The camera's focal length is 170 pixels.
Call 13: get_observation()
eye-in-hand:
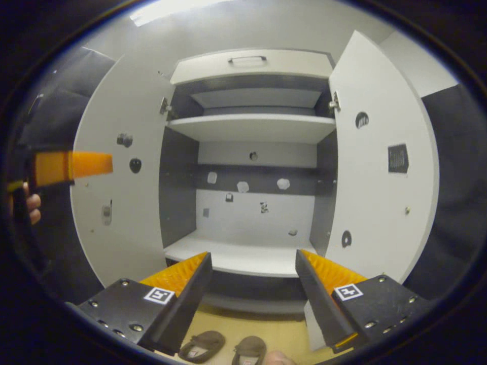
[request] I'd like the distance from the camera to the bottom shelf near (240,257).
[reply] 44.8 cm.
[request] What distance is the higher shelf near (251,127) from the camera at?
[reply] 43.5 cm.
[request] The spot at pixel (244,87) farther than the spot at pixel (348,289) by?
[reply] 37.4 cm.
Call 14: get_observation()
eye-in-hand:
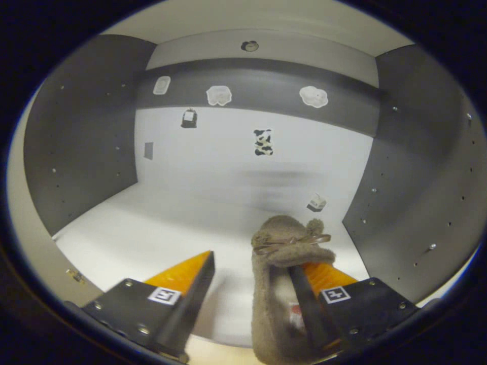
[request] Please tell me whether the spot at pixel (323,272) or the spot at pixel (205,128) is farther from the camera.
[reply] The spot at pixel (205,128).
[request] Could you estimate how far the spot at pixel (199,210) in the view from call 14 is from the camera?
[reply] 28.1 cm.
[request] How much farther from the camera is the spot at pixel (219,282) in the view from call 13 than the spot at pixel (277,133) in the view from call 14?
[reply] 25.9 cm.
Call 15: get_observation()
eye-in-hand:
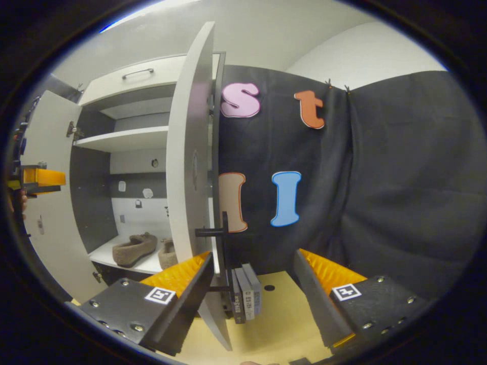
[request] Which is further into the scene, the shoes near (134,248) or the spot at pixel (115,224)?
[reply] The spot at pixel (115,224).
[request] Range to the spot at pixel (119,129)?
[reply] 54.1 cm.
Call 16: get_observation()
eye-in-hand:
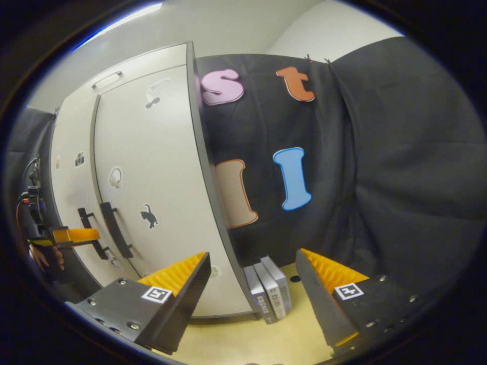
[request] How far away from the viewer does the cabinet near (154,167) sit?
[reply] 28.5 cm.
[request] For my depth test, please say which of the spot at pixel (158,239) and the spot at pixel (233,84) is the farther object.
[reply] The spot at pixel (233,84).
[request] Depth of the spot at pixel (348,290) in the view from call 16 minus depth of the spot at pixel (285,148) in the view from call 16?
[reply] -57.4 cm.
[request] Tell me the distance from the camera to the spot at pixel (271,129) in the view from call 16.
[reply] 62.0 cm.
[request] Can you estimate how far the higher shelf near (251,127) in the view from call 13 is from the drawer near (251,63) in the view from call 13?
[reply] 22.5 cm.
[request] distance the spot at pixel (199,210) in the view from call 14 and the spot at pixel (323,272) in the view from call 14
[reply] 23.3 cm.
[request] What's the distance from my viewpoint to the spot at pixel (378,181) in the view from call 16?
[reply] 54.5 cm.
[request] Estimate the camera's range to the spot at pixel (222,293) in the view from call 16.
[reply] 33.0 cm.
